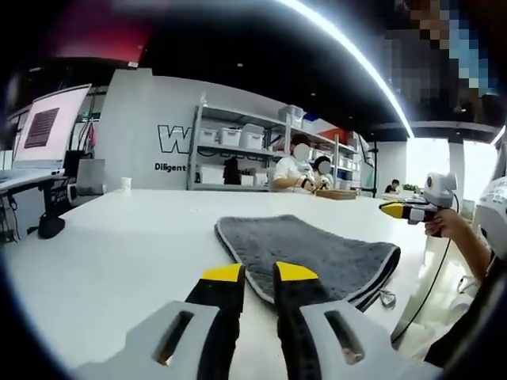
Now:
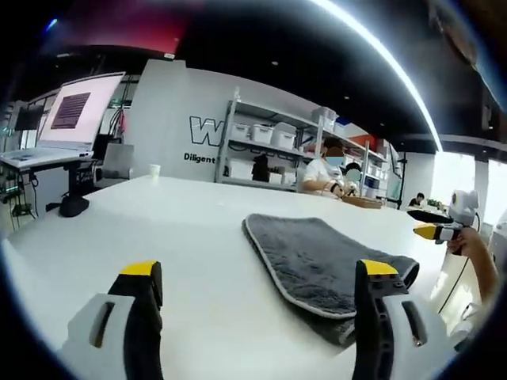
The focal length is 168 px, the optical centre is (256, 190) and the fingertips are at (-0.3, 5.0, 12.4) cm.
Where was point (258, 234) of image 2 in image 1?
[230, 237]
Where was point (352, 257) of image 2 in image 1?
[327, 250]
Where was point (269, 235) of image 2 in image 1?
[241, 237]
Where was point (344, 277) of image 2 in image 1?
[321, 270]
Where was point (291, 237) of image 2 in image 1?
[264, 236]
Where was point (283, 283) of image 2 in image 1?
[258, 282]
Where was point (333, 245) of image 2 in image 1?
[306, 239]
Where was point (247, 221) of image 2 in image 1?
[219, 225]
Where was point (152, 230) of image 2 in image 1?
[127, 243]
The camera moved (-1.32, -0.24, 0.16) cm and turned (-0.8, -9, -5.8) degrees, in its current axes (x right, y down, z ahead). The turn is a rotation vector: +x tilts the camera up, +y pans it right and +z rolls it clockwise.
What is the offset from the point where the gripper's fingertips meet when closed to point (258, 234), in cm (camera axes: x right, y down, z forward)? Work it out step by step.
Match in image 1: (230, 237)
Lens distortion: small
Without the rotation = (230, 237) rotated by (0.8, 9, 5.8) degrees = (252, 232)
Parallax in x = 252 − 258 = -6 px, too small to triangulate
Depth ≈ 31.1 cm
Right of the camera ≈ 0.4 cm
Down from the camera ≈ 8.5 cm
Offset = (right, down, depth) − fingertips = (0.4, 8.5, 31.1) − (-0.3, 5.0, 12.4) = (0.7, 3.5, 18.7) cm
Would the fingertips close on that exact spot? no
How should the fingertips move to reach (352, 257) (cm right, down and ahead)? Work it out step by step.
Match in image 1: (327, 250)
Lens distortion: too large to triangulate
Depth ≈ 24.6 cm
Right of the camera ≈ 17.1 cm
Down from the camera ≈ 12.0 cm
Offset = (right, down, depth) − fingertips = (17.1, 12.0, 24.6) − (-0.3, 5.0, 12.4) = (17.4, 7.0, 12.2) cm
Would the fingertips close on that exact spot? no
